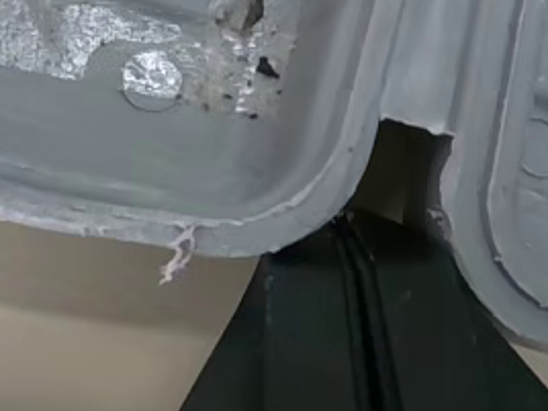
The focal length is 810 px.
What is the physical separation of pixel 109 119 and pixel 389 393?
0.046 meters

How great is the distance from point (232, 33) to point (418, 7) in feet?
0.075

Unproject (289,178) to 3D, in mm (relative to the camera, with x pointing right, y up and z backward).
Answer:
(1, 3, -84)

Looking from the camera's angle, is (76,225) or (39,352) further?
(39,352)

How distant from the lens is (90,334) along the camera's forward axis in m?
0.101

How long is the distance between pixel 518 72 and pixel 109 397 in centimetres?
6.2

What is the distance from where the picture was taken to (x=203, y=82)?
0.095 m

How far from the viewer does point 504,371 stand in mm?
69

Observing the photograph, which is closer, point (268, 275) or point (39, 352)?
point (268, 275)

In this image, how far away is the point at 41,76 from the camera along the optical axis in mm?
92

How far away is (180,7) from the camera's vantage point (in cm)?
9.7

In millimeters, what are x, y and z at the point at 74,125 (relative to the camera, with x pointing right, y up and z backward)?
(-23, 9, -90)

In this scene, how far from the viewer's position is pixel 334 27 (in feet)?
0.295

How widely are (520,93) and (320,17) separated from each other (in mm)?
24

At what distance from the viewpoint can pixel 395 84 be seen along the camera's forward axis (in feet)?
0.282

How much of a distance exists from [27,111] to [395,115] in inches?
1.61

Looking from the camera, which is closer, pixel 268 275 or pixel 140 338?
pixel 268 275

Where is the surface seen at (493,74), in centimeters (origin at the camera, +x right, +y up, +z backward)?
(2.4, 1.4, -8.8)

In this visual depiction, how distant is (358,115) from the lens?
3.31 inches

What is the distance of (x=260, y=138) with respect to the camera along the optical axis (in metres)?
0.094

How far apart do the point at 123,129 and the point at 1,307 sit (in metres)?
0.028
